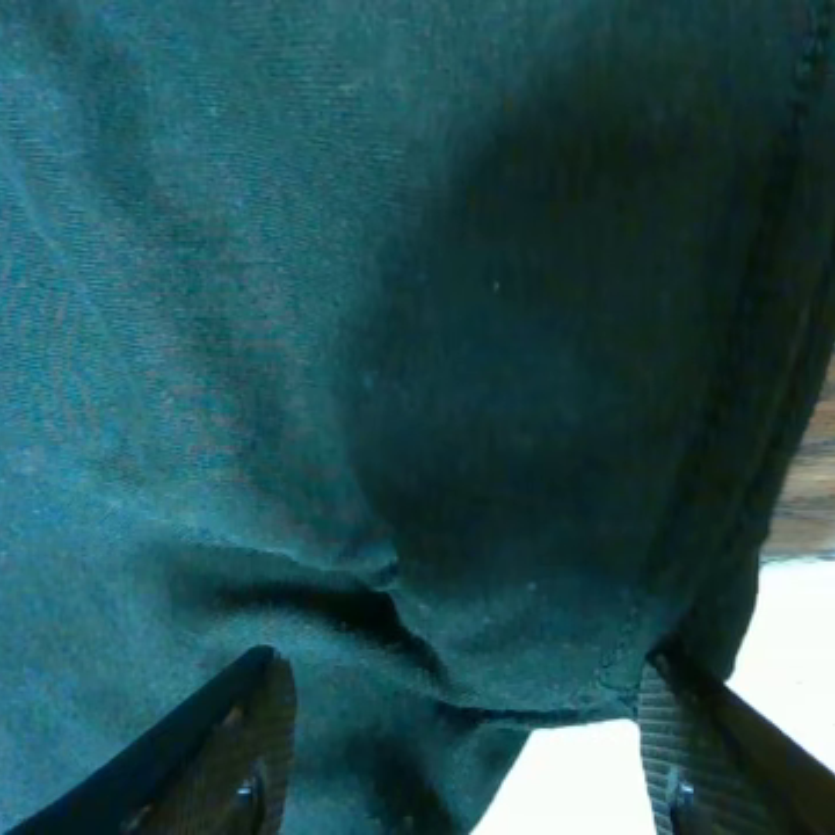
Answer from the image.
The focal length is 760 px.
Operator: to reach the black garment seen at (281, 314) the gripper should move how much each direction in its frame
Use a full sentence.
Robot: In the tool frame, the black garment seen at (281, 314) is offset from the fingertips by 27 millimeters left, 38 millimeters up and 35 millimeters forward.
